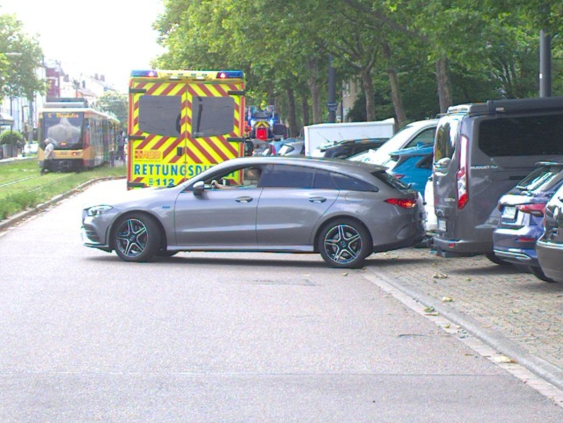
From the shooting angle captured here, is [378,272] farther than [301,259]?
No

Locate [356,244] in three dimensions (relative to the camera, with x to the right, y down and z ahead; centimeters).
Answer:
(98, 43, 2620)

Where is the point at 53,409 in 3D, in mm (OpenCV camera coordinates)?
(-1332, 1150, 11780)

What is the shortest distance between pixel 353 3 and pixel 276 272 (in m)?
47.7

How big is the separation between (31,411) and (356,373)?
9.61ft

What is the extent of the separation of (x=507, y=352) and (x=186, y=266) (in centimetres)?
1035

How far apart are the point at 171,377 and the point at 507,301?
7121mm

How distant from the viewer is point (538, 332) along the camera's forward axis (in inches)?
652

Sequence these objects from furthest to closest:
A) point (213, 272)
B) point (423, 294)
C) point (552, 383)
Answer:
point (213, 272)
point (423, 294)
point (552, 383)

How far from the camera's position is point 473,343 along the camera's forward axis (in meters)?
16.1

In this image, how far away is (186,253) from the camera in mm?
28057

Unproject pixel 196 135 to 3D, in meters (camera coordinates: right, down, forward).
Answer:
(-1.57, -1.39, 37.00)

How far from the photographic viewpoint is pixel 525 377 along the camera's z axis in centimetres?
1378

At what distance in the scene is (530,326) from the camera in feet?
55.8

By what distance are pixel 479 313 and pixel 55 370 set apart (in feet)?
19.1

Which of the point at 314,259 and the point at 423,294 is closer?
the point at 423,294

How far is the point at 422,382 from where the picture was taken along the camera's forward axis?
13321 millimetres

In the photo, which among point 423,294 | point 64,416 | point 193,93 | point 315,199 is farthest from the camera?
point 193,93

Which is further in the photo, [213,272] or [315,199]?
[315,199]

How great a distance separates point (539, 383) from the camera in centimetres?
1349

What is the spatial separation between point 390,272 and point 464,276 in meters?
1.99

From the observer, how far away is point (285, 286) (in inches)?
881

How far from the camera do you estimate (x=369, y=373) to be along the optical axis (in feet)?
45.6
